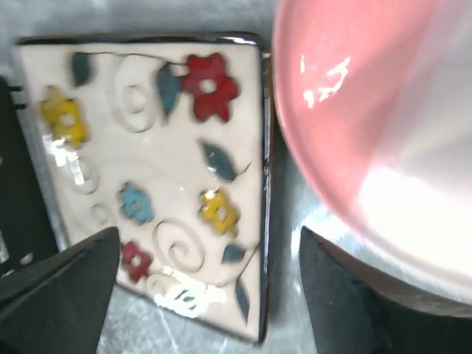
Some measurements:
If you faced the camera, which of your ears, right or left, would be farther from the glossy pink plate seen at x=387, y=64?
right
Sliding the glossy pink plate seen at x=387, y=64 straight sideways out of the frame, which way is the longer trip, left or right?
left
